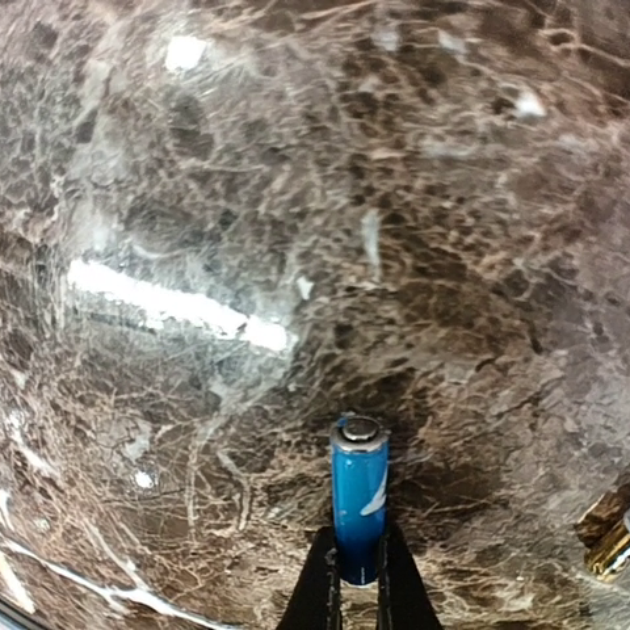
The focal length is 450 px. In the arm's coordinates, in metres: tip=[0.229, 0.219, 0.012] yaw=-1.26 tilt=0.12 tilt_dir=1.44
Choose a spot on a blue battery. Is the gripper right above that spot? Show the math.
Blue battery: pixel (358, 436)
Where the gripper would land: (359, 537)
Offset right in the image ≈ 0.001 m
Offset up in the image ≈ 0.036 m
Image right, in the arm's axes = (cos(yaw), sin(yaw)) = (cos(-1.26), sin(-1.26)) = (0.306, -0.952)
Image up, in the arm's axes = (-sin(yaw), cos(yaw)) = (0.952, 0.306)
Move = offset right × image right + offset up × image up = 0.001 × (0.306, -0.952) + 0.036 × (0.952, 0.306) = (0.035, 0.010) m
New position = tip + move = (0.229, 0.219) + (0.035, 0.010) = (0.264, 0.229) m
Distance to move = √(0.035² + 0.010²) = 0.036 m
Lined up (within 0.02 m)? 0.036 ≥ 0.02, so no
